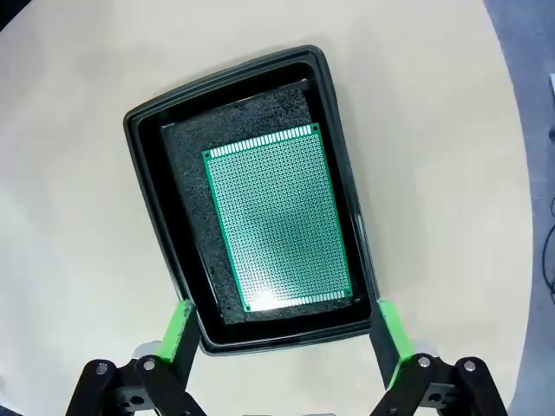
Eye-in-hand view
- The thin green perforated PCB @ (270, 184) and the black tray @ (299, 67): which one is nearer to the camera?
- The black tray, I think.
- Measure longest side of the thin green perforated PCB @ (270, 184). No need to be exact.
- About 12 cm, I think.
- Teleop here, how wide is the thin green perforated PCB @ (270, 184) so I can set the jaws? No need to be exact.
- Approximately 8 cm.
